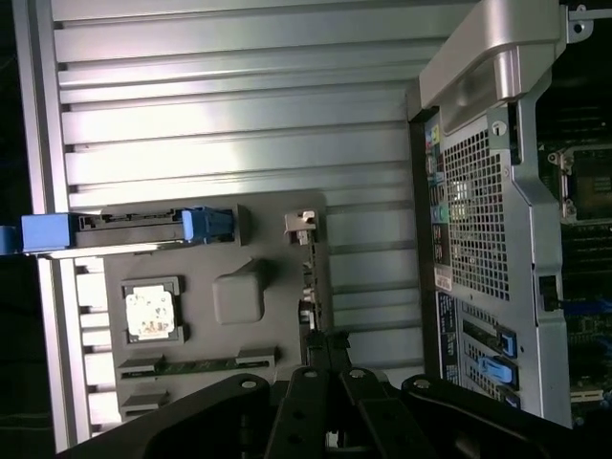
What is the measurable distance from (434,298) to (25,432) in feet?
4.88

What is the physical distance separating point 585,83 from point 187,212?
374 millimetres

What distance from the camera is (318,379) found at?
0.342ft

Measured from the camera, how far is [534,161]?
22.0cm

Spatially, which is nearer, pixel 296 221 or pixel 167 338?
pixel 296 221

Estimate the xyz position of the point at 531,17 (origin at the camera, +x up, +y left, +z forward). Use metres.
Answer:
(0.118, -0.123, 0.202)

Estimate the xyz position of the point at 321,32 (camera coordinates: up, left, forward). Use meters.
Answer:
(0.195, -0.016, 0.363)

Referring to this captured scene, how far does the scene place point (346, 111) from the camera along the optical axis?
367 millimetres

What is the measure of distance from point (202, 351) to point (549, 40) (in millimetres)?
360

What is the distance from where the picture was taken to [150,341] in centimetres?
35.1

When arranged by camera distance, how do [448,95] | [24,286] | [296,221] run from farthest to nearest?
[24,286] → [448,95] → [296,221]

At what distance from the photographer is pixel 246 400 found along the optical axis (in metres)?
0.10

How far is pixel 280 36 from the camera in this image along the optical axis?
0.36m

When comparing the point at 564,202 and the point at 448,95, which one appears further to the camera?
the point at 564,202

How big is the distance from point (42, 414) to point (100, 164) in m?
1.27

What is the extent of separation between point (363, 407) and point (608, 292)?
0.39m

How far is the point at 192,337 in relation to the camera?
36.5 cm

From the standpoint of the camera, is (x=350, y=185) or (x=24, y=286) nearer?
(x=350, y=185)

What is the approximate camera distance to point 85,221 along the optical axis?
21.6 centimetres

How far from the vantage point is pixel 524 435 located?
0.258 ft

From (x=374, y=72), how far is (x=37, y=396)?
145.0cm

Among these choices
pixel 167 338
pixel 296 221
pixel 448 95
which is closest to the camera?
pixel 296 221

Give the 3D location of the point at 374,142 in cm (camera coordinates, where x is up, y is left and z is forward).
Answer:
(8.9, -6.8, 36.9)
